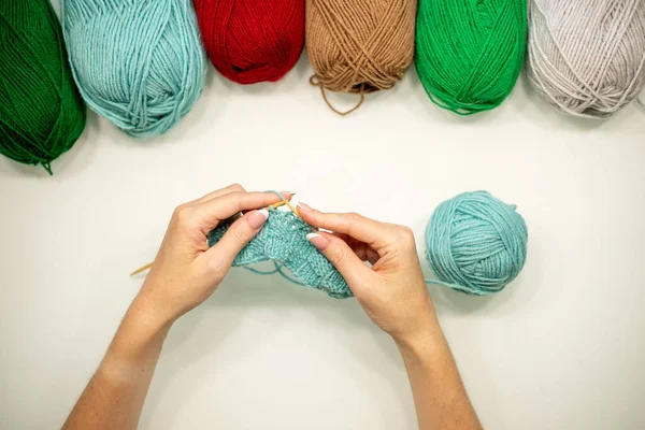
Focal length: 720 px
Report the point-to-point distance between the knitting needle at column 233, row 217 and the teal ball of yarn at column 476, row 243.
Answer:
23.8 centimeters.
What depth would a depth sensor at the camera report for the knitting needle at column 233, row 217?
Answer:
69.1 centimeters.
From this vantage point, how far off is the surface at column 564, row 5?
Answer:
70.2 centimeters.
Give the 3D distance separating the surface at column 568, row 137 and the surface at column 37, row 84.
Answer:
55.4 centimeters.
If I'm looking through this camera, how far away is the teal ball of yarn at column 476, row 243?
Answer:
70.0 centimeters.
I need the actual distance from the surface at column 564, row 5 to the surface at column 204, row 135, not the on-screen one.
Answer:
39.0 centimeters.
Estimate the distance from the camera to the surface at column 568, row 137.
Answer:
77.9 centimeters.
